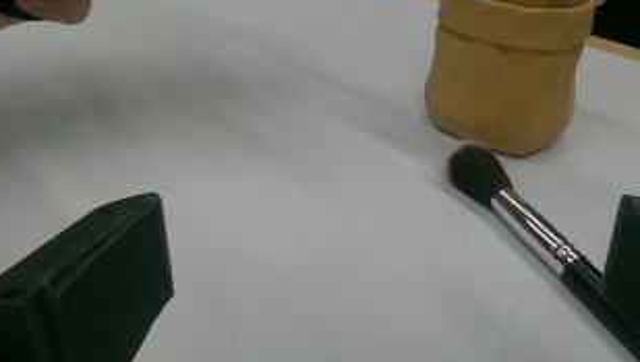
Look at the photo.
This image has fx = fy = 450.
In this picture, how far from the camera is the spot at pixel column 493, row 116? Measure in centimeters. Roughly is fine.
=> 23 cm
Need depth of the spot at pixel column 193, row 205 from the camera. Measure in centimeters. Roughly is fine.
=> 21 cm
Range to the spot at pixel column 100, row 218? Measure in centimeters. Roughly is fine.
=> 8 cm
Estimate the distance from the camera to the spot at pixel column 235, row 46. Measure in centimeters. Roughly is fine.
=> 36 cm
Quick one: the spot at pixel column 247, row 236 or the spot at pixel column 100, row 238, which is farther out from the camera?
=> the spot at pixel column 247, row 236
